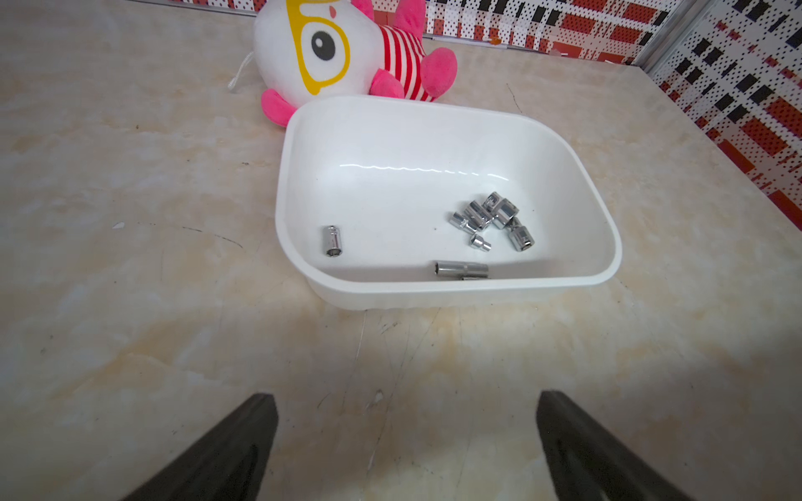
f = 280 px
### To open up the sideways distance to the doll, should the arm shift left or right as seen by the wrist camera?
Right

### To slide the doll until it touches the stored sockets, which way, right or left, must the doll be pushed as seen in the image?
Right

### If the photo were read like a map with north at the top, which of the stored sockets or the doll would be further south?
The stored sockets

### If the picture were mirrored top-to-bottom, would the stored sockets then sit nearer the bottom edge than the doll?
No

